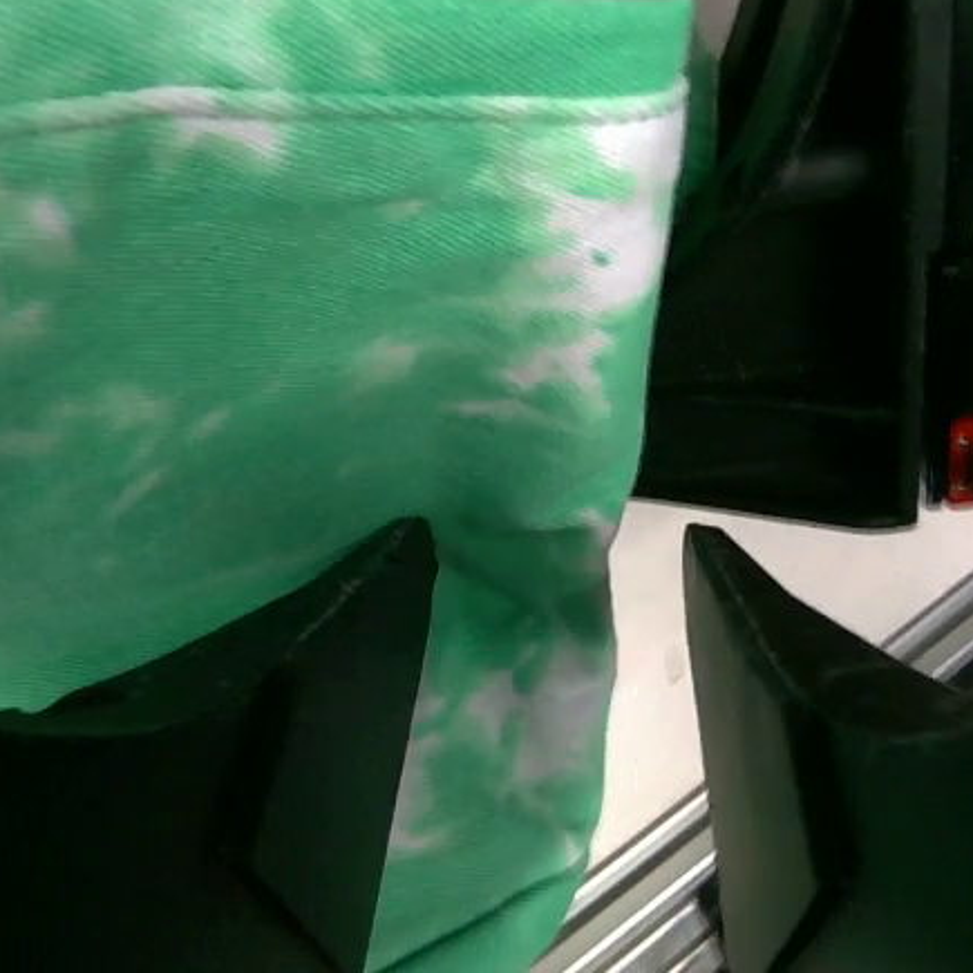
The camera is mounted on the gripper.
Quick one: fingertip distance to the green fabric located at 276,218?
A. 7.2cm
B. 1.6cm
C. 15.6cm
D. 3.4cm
A. 7.2cm
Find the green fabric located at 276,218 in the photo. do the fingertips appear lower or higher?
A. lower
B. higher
A. lower
